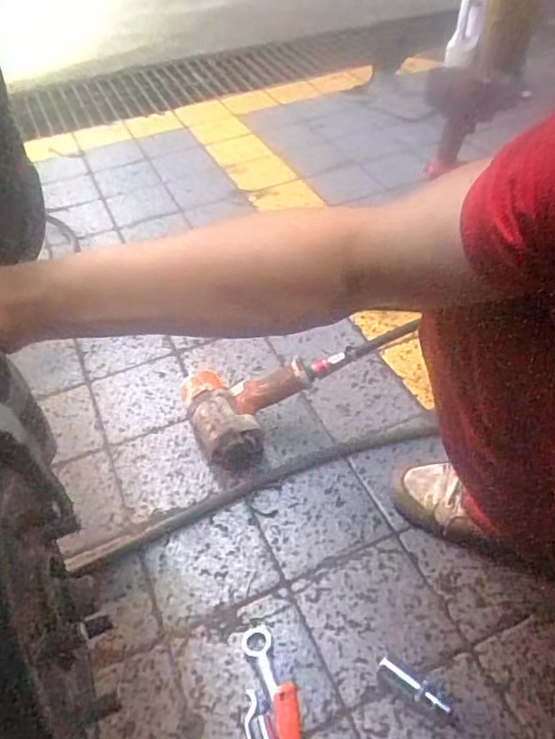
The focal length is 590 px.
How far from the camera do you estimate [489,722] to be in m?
0.618

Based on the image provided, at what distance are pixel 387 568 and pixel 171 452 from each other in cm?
35.4

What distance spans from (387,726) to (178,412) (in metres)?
0.515

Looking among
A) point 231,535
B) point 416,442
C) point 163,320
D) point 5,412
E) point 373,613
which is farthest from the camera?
point 416,442

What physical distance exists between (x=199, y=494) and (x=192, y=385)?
16.9 cm

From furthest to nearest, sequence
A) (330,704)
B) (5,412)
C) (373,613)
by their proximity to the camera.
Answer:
1. (373,613)
2. (330,704)
3. (5,412)

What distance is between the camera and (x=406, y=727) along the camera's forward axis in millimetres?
620

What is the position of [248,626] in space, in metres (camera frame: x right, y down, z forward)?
(-0.034, 0.302, 0.700)

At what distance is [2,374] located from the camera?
36.4 centimetres

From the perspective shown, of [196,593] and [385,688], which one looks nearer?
[385,688]

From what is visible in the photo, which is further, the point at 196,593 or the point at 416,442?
the point at 416,442

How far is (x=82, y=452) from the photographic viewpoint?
90.8 cm

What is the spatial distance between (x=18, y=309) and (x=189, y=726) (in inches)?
19.94

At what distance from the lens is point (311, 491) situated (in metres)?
0.823

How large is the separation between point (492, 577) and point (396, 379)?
0.347 m

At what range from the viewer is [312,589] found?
2.389ft

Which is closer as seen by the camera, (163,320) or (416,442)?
(163,320)

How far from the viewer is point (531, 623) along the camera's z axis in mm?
685

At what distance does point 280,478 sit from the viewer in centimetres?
83.9

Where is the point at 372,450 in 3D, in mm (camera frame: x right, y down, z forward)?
(139, 118, 867)

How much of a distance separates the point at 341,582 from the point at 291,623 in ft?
0.258

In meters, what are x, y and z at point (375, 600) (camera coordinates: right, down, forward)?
(0.118, 0.277, 0.714)

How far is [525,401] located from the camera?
45.7cm
